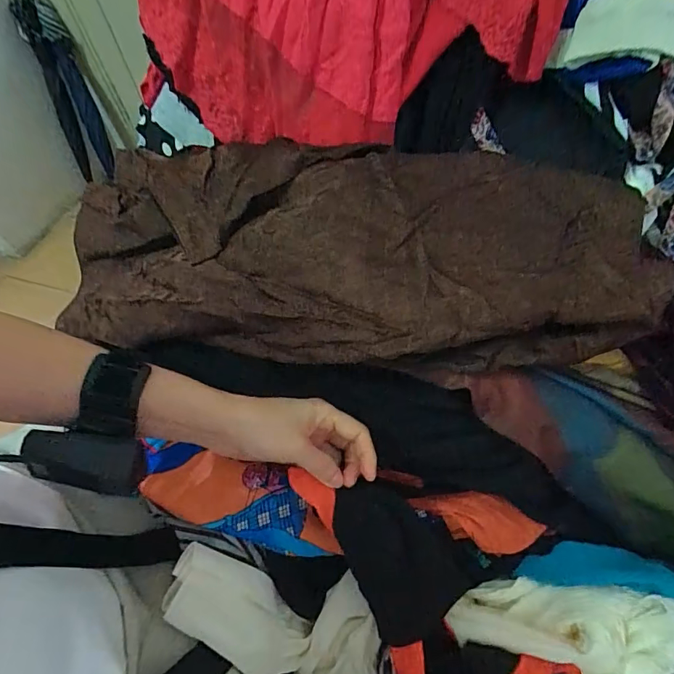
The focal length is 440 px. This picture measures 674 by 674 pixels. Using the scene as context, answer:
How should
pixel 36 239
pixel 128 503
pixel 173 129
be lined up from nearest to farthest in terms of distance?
pixel 128 503, pixel 173 129, pixel 36 239

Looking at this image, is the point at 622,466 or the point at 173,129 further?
the point at 173,129

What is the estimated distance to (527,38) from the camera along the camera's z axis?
0.376 meters

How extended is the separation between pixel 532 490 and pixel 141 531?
34.9cm

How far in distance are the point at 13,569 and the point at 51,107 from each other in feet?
4.425

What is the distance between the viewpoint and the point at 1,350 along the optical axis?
278 millimetres

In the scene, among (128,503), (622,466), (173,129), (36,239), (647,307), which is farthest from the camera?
(36,239)

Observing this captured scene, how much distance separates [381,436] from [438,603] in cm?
14.8

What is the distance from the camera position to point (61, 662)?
257 mm

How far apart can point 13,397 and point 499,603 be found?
1.371ft

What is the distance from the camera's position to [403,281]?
32.6cm

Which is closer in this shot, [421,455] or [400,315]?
[400,315]

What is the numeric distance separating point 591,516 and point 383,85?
422 mm

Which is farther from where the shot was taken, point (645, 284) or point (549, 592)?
point (549, 592)

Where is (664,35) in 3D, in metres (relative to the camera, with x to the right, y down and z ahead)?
(0.255, -0.232, 0.351)

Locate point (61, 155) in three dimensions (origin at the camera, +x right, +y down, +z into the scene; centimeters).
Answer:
(-77.7, -50.7, 133.3)

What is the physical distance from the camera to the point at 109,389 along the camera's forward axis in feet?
0.958

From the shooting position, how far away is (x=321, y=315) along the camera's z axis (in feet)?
1.101

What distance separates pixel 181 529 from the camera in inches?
15.17

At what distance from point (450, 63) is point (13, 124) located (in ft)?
4.635

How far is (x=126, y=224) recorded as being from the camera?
0.420 meters

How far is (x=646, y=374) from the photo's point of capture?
0.358 meters

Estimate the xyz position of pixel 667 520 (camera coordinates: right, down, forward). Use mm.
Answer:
(290, 161, 360)
